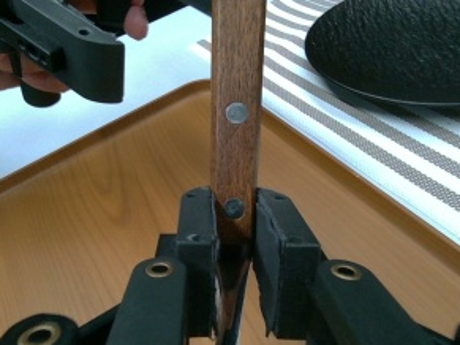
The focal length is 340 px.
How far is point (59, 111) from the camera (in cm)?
38.6
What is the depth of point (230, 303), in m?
0.087
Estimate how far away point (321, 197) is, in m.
0.225
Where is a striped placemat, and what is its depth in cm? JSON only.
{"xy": [446, 159], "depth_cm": 22.7}
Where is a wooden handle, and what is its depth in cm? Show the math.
Location: (233, 98)
Endpoints: (213, 120), (260, 121)
Span in pixels = sqrt((260 - 213)^2 + (121 - 120)^2) = 47 px
True span ≈ 1.1 cm
Distance = focal length * true span / span in pixels = 340 * 1.1 / 47 = 8.0 cm
